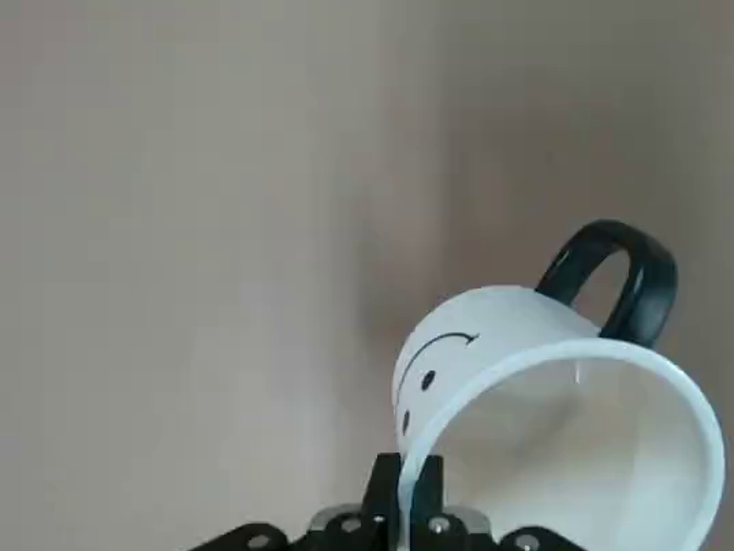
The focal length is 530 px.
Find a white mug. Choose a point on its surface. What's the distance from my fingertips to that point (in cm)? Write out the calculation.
Where the fingertips would meet: pixel (411, 484), depth ≈ 15.6 cm
White mug: pixel (566, 428), depth ≈ 20.9 cm
Forward = object depth − fingertip depth = 20.9 − 15.6 = 5.3 cm
Right of the fingertips ≈ 5.8 cm
Down from the fingertips ≈ -0.5 cm
Straight-line distance = √(forward² + right² + down²) = √(5.3² + 5.8² + (-0.5)²) = 7.9 cm
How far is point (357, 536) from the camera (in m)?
0.11
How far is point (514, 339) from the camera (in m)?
0.14
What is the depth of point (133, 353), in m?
0.27
